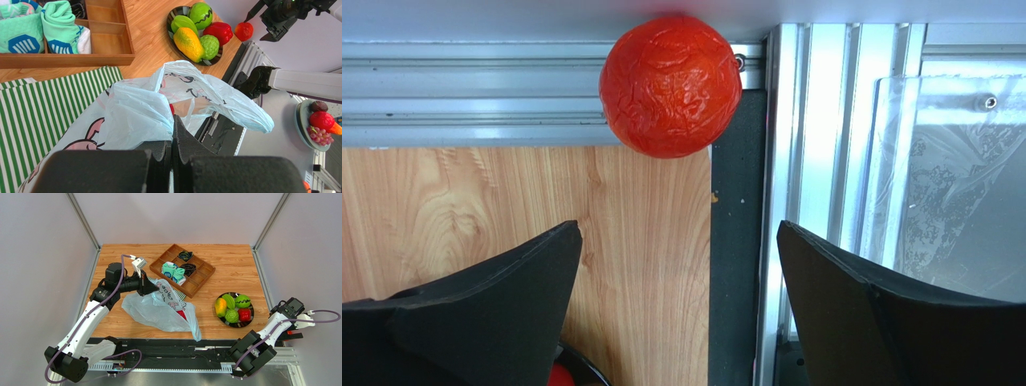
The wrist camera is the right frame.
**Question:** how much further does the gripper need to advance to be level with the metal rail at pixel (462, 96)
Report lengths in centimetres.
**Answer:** 11.8 cm.

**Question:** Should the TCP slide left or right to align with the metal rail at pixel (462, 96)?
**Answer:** Left.

